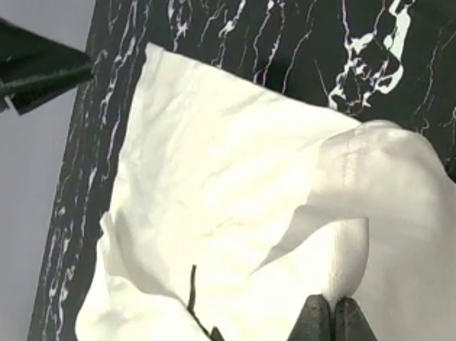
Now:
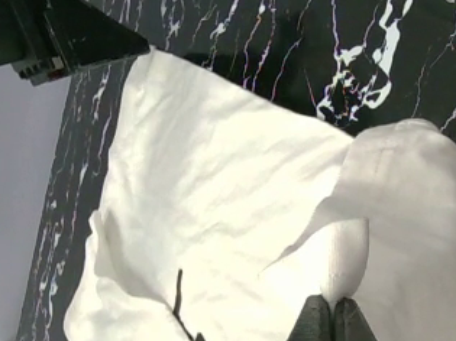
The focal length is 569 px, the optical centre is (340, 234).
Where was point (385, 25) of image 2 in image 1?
[395, 12]
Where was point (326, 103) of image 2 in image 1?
[338, 91]
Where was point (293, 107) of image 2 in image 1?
[304, 98]
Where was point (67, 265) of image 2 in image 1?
[77, 269]
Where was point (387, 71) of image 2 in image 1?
[398, 56]
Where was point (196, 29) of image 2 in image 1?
[204, 28]
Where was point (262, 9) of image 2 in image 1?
[271, 4]
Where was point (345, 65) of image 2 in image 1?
[356, 53]
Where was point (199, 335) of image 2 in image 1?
[214, 329]
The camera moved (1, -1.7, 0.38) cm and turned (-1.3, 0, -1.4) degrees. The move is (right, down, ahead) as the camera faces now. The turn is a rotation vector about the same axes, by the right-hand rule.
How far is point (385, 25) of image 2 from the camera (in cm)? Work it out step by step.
Same point in image 1: (395, 12)
Lens distortion: small
Corrected for the turn = (395, 12) rotated by (1.3, 0, 1.4) degrees = (401, -2)
Shift in y = -2 - 25 = -27 px
Pixels from centre = -2 - 234 = -236 px
Depth = (focal length × move down - pixels from centre × move ahead) / shift = (569 × (-1.7) - (-236) × 0.38) / (-27) = (-967.3 - (-89.68)) / (-27) = -877.62 / (-27) = 32.5 cm
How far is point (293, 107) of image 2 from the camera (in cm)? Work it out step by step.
Same point in image 1: (304, 98)
Lens distortion: small
Corrected for the turn = (304, 98) rotated by (1.3, 0, 1.4) degrees = (307, 83)
Shift in y = 83 - 107 = -24 px
Pixels from centre = 83 - 234 = -151 px
Depth = (focal length × move down - pixels from centre × move ahead) / shift = (569 × (-1.7) - (-151) × 0.38) / (-24) = (-967.3 - (-57.38)) / (-24) = -909.92 / (-24) = 37.9 cm
